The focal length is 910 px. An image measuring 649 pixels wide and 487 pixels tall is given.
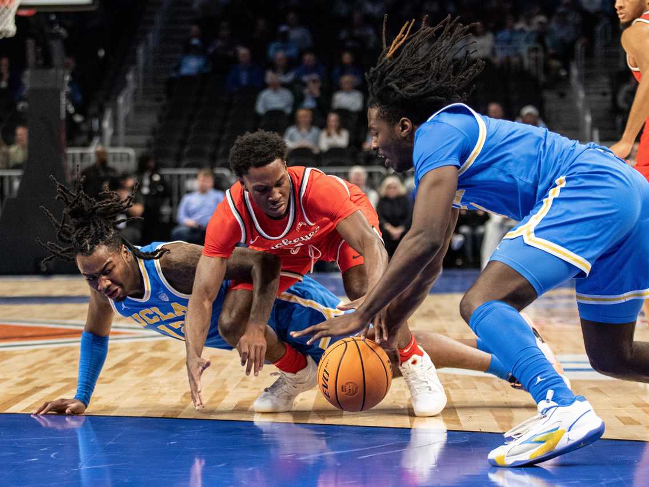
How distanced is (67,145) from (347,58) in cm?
503

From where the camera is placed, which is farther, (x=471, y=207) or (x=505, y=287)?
(x=471, y=207)

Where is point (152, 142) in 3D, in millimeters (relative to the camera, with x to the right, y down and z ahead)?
(-2860, -1684, 15100)

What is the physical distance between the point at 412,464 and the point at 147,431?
118cm

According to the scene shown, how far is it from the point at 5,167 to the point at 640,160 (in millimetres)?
10887

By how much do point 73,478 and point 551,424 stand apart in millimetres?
1559

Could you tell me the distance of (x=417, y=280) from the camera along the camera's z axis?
347cm

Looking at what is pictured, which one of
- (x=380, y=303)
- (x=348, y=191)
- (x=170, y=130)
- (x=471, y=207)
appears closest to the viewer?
(x=380, y=303)

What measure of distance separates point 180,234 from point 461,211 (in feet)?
12.5

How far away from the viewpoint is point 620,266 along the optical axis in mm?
3265

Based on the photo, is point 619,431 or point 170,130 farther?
point 170,130

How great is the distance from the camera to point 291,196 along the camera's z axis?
412 centimetres

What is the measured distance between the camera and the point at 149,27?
18854 millimetres

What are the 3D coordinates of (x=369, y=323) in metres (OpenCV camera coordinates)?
(0.16, 0.28, 3.14)

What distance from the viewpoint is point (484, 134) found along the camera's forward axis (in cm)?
320

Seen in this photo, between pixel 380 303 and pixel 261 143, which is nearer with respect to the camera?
pixel 380 303

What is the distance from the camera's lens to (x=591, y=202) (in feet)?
10.2

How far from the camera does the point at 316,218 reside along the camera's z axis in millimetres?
4216

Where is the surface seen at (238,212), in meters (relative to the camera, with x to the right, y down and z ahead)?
(-0.39, -0.14, 4.11)

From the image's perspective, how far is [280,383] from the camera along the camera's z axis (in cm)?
424

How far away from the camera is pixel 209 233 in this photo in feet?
13.3

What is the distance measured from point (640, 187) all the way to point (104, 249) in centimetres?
218

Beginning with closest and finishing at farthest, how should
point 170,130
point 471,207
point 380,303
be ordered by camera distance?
point 380,303 → point 471,207 → point 170,130
